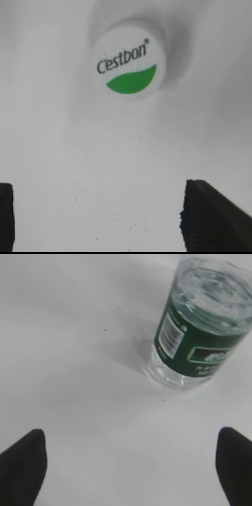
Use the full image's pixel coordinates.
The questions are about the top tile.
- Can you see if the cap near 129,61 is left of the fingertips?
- no
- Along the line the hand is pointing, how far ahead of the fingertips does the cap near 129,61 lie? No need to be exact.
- Around 3 cm to go.
